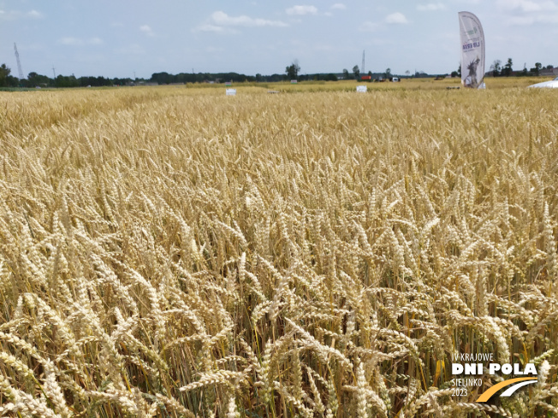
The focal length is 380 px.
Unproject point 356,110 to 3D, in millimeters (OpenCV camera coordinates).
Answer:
(1048, -1331, 5078)

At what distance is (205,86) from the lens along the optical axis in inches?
1109

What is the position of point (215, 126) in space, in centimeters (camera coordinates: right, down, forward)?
(-65, -84, 385)

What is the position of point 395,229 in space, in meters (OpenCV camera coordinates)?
(0.46, 0.08, 1.47)

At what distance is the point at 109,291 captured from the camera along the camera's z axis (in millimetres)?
1026

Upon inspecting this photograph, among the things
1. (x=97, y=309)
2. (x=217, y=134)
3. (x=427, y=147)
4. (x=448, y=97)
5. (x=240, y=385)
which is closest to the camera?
(x=240, y=385)

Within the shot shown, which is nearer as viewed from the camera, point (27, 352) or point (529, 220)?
point (27, 352)

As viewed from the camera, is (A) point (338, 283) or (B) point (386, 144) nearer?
(A) point (338, 283)

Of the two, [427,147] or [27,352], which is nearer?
[27,352]

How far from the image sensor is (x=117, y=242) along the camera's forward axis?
4.68ft

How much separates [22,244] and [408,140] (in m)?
2.45

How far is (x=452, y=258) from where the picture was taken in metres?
0.96

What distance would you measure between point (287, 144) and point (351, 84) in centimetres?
2764

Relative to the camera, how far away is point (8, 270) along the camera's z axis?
112 cm

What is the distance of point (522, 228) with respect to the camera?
3.67 feet

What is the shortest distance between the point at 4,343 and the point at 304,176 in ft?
4.82

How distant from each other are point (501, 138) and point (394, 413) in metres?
2.36

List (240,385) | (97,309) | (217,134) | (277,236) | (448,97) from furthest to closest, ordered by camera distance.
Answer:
(448,97), (217,134), (277,236), (97,309), (240,385)

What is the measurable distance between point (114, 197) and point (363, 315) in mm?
1175

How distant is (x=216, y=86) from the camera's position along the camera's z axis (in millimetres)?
28641

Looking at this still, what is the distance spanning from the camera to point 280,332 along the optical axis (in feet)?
3.78

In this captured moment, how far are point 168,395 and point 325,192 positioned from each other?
34.3 inches

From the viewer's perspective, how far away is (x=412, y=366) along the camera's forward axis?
0.87 m
